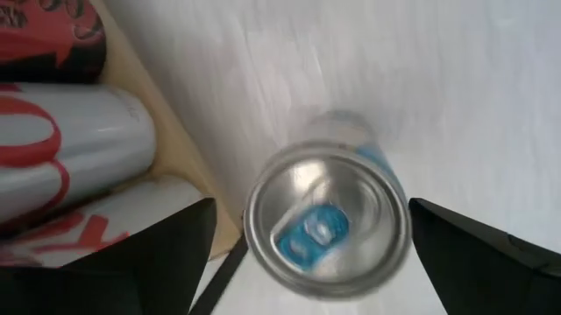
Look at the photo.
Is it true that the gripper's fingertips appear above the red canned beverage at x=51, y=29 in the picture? No.
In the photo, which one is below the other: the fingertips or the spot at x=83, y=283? The spot at x=83, y=283.
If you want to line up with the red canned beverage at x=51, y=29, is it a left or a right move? Left.
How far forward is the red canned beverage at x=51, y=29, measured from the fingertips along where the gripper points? 0.059 metres.
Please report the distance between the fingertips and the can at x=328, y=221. 0.012 metres.
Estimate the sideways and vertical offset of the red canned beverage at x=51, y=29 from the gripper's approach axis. Left 0.127 metres / up 0.069 metres.
